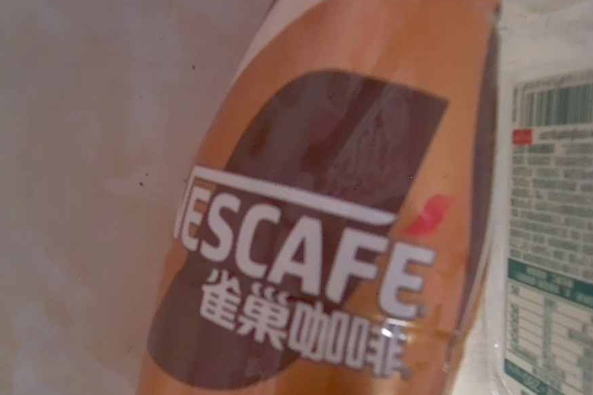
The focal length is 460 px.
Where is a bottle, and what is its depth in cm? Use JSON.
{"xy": [319, 294], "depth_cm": 6.0}
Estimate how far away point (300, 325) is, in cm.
6.1
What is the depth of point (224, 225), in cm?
6.5
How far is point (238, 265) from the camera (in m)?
0.063
